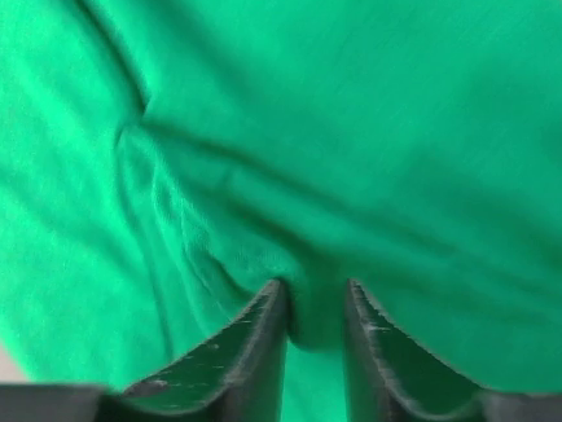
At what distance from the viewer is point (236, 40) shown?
0.148 metres

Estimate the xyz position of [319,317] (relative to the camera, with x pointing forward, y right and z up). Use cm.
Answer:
(15.7, 1.2, -3.3)

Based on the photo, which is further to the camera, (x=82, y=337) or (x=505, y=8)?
(x=82, y=337)

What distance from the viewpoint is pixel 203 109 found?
0.149m

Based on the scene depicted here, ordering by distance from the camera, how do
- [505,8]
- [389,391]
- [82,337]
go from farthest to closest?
[82,337] → [505,8] → [389,391]

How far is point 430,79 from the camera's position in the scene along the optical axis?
138 millimetres

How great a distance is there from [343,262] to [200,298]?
0.156 feet

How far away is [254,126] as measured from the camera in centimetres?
14.9

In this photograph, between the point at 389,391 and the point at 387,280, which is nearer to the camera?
the point at 389,391

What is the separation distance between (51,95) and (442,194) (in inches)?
4.80

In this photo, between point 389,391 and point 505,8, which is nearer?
point 389,391

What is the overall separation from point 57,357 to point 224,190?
0.295 ft

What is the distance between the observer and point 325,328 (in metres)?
0.159

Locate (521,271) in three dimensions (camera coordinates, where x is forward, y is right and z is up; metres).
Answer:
(0.141, 0.070, -0.017)

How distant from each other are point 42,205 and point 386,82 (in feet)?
0.380

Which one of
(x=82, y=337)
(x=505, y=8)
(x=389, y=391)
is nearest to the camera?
(x=389, y=391)

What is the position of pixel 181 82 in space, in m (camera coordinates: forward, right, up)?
(0.147, -0.028, 0.036)

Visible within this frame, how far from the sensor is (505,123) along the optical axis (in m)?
0.136

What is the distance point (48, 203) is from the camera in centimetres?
17.0

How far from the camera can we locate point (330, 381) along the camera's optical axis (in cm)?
16.4

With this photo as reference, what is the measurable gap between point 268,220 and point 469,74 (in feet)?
0.231

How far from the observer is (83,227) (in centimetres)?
16.8

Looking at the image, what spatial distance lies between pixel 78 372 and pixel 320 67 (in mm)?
133
